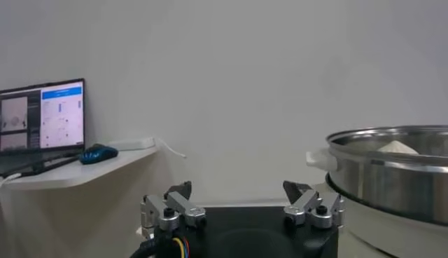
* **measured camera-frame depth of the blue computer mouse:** 0.548 m.
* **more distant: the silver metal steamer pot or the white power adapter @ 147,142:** The white power adapter.
